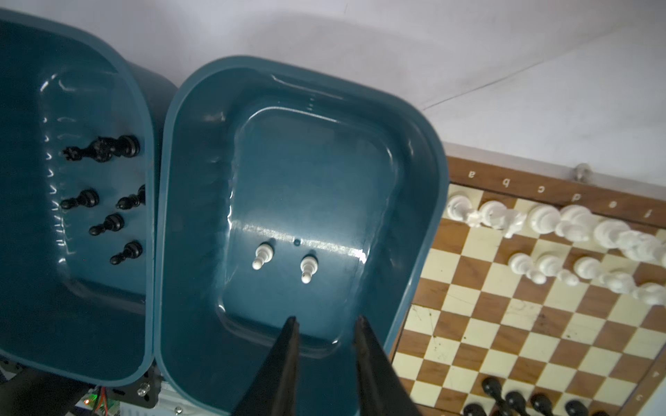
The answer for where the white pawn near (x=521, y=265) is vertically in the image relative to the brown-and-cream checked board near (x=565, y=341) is up.
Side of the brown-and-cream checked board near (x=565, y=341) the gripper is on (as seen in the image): left
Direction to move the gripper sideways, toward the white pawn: right.
